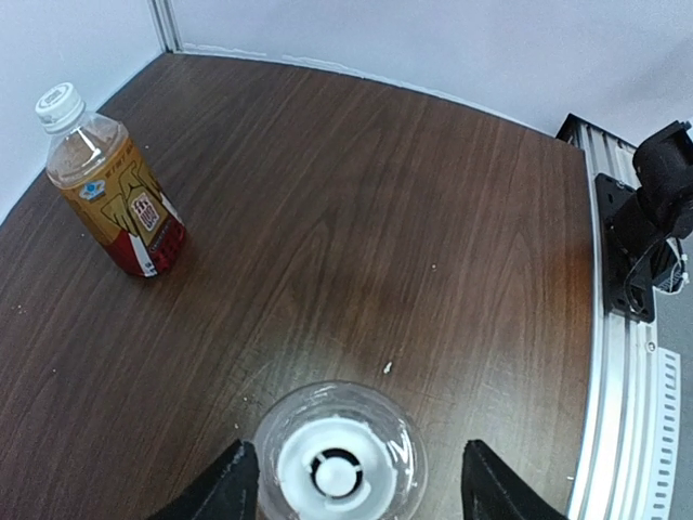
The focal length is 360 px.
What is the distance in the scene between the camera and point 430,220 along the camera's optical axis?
34.5 cm

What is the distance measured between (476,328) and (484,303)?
1.00 inches

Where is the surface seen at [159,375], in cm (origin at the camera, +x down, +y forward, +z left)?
(8.5, 26.0, 16.1)

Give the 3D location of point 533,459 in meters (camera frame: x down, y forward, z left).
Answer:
(0.150, 0.241, -0.141)

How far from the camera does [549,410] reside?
10.25 inches

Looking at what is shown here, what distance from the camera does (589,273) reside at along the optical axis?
1.070 ft

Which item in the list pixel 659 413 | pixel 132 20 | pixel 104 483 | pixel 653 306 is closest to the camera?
pixel 104 483

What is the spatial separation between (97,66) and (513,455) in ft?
2.399

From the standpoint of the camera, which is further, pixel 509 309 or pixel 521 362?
pixel 509 309

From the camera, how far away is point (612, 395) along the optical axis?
26.3cm

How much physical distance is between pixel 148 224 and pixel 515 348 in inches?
12.65

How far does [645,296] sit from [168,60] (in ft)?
2.500

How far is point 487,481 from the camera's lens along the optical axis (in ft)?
0.248

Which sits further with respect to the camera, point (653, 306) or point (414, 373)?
point (653, 306)

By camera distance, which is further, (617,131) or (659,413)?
(617,131)

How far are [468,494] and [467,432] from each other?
0.605 feet

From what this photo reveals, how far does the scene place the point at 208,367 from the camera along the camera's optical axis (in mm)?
267

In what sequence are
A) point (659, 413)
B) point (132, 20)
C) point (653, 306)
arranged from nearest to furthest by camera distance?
point (659, 413) < point (653, 306) < point (132, 20)

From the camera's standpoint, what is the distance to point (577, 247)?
1.117 ft

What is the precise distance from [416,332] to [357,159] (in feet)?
0.647

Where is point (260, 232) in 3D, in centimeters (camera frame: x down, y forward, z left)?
(-3.6, 32.9, 8.9)

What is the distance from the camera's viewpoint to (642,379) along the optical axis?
269mm

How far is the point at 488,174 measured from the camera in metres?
0.381
